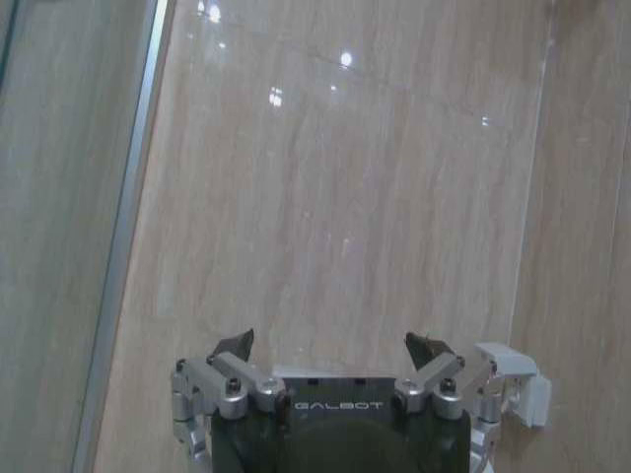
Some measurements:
Need depth of the spot at pixel (x=117, y=83) from the camera. In meters, please. Use a full sentence.
The spot at pixel (x=117, y=83) is at a depth of 0.722 m.
Need depth of the spot at pixel (x=236, y=28) from the camera. In meters, please. Use a full sentence.
The spot at pixel (x=236, y=28) is at a depth of 0.823 m.
Need depth of the spot at pixel (x=490, y=204) from the camera. In meters, please. Use a full sentence.
The spot at pixel (x=490, y=204) is at a depth of 0.919 m.
Need depth of the spot at pixel (x=283, y=34) from the camera. In meters, please. Use a full sentence.
The spot at pixel (x=283, y=34) is at a depth of 0.840 m.
